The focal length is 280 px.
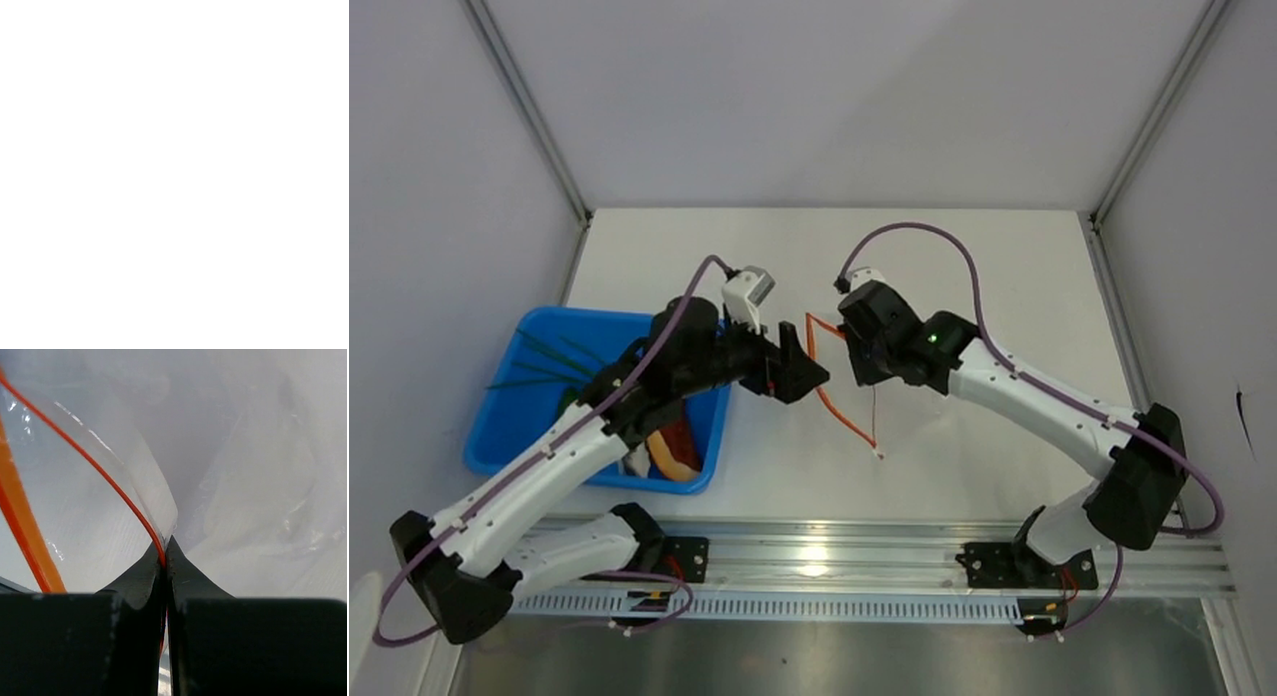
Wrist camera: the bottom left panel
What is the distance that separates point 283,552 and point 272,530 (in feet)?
0.103

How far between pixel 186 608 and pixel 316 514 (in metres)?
0.337

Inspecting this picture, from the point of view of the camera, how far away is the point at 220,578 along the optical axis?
35.2cm

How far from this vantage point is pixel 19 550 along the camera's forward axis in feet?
1.164

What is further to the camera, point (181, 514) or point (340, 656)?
point (181, 514)

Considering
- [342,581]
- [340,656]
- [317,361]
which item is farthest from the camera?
[342,581]

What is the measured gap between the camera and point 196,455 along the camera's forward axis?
324mm

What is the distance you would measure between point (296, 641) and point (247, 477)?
0.304m

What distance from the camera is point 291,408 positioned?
310mm

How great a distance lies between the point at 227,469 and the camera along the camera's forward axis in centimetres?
32.6

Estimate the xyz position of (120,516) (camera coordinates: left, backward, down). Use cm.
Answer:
(6.3, -34.1, -0.9)

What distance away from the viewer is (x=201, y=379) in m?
0.307

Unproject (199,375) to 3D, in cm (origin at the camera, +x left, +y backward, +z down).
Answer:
(-2.9, -30.6, -16.2)

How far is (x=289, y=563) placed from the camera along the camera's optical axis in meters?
0.346

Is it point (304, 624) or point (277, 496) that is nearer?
point (304, 624)

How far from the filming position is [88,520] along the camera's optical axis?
34.3 centimetres

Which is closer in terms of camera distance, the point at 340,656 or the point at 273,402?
the point at 340,656

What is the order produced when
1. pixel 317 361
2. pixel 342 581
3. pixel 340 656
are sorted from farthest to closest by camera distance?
pixel 342 581 → pixel 317 361 → pixel 340 656

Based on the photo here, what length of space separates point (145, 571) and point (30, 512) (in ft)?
0.975

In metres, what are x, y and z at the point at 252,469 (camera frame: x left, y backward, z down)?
(-0.090, -0.325, -0.062)

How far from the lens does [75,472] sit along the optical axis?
33.3 cm

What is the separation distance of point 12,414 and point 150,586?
0.345m

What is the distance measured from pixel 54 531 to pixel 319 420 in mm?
334
